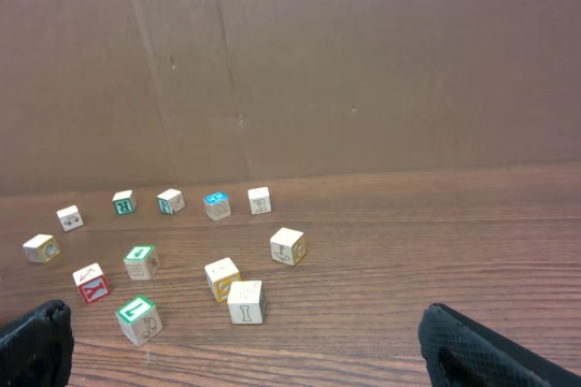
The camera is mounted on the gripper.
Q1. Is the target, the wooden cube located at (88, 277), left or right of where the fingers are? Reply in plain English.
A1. Left, judging by the image.

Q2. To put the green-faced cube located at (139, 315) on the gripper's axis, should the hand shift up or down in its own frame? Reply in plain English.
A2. To aim directly at the green-faced cube located at (139, 315), the end effector must shift, in its own frame, down.

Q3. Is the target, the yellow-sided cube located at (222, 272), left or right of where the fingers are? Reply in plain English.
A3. Left, judging by the image.

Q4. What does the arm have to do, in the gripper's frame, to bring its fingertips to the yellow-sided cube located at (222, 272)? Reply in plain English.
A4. Move the gripper 3.5 centimetres left, 16.0 centimetres down and 22.9 centimetres forward.

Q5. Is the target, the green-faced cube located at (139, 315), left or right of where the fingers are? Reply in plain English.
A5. Left, judging by the image.

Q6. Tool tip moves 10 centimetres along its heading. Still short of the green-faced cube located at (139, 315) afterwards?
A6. Yes

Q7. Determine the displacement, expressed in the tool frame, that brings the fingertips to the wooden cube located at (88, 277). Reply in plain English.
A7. The fingertips will meet the wooden cube located at (88, 277) after a gripper-frame move of 19.1 centimetres left, 18.4 centimetres down and 24.8 centimetres forward.

